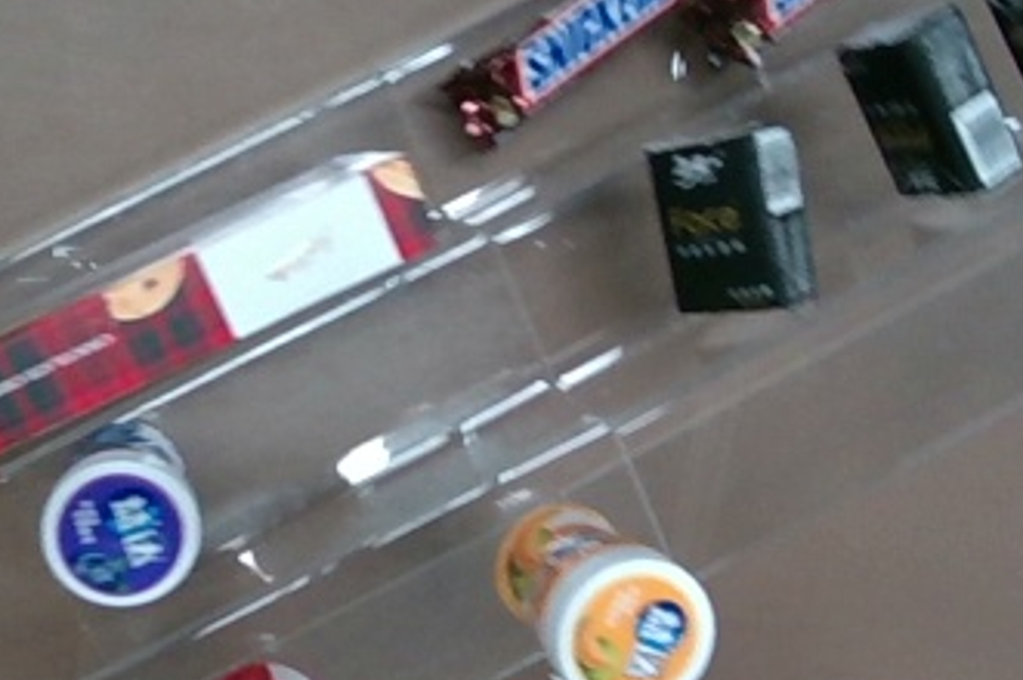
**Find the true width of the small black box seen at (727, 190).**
2.1 inches

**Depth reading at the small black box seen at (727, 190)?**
18.5 inches

